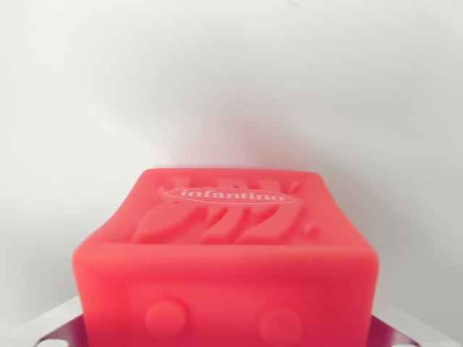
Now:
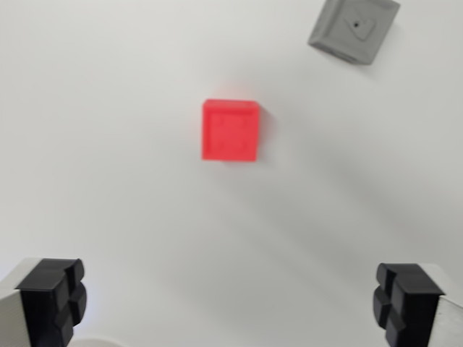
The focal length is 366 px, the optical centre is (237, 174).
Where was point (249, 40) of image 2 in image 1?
out of view
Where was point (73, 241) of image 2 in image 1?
out of view
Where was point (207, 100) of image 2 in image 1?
[145, 176]
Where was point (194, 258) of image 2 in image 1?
out of view
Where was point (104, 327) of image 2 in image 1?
out of view
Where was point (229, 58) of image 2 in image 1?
[223, 31]
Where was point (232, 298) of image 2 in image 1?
out of view
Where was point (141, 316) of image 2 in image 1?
out of view
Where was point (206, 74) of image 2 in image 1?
[144, 87]
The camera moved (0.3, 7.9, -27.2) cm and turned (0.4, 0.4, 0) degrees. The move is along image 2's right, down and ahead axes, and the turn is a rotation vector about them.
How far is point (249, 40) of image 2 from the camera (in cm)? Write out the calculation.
Same point in image 1: out of view, so can't triangulate
Estimated depth ~ 37.4 cm
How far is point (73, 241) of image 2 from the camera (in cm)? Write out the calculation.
Same point in image 1: out of view, so can't triangulate
Estimated depth ~ 43.5 cm
